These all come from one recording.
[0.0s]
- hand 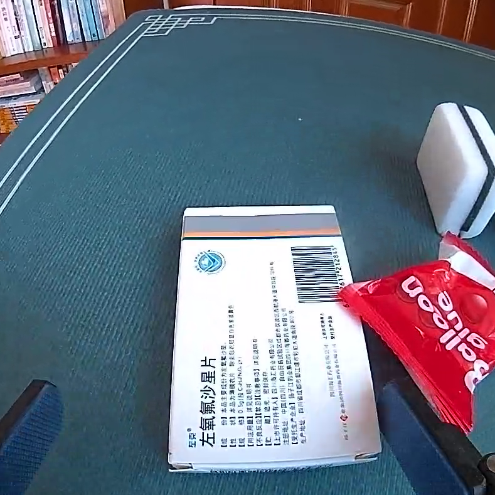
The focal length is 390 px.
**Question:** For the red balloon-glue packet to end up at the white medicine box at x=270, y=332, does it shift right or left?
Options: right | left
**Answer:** left

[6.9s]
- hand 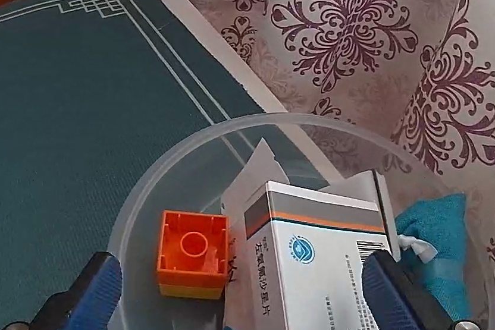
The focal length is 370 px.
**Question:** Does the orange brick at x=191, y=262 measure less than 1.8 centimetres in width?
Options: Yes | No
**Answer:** No

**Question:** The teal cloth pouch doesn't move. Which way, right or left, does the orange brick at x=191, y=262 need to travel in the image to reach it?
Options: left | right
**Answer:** right

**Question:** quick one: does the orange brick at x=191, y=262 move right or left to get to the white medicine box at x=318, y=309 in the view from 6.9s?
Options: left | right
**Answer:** right

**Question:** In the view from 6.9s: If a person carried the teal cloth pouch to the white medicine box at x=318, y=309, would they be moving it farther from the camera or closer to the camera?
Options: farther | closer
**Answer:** closer

